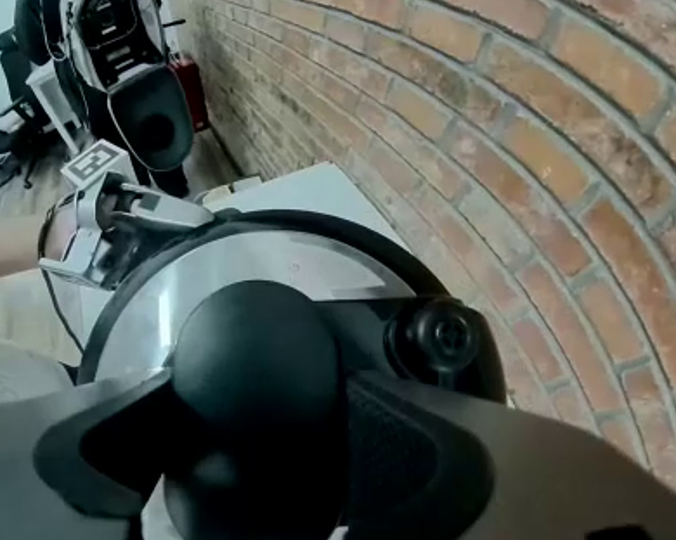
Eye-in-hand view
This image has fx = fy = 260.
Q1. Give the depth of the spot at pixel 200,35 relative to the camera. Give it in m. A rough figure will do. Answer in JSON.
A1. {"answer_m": 0.93}

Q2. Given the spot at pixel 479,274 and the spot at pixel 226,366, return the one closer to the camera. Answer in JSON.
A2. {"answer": "spot at pixel 226,366"}

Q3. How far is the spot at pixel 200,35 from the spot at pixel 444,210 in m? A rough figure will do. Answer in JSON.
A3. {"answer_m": 1.50}

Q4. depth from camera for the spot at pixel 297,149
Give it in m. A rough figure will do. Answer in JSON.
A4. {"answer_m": 0.71}

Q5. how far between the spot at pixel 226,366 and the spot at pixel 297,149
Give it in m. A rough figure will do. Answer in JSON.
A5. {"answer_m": 0.73}

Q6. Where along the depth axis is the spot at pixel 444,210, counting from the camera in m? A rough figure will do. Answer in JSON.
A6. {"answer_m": 0.40}

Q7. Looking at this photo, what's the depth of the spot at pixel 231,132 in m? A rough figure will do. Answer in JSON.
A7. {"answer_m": 1.21}

